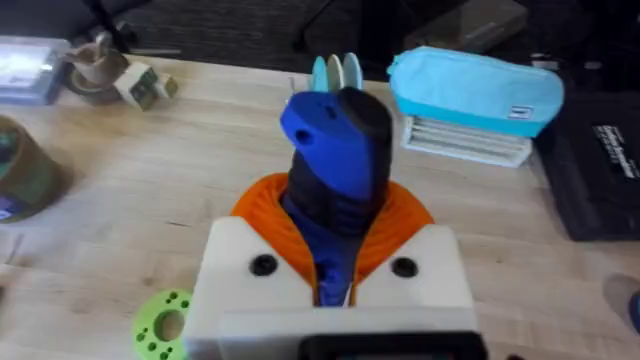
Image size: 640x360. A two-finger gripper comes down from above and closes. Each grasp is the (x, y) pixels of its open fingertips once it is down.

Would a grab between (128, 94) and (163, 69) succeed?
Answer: No

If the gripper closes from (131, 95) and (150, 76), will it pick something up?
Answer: No

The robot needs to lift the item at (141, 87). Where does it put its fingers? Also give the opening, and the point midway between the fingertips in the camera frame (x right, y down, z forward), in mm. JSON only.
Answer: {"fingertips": [[124, 103], [157, 69]], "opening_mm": 84, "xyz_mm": [-309, -150, 618]}

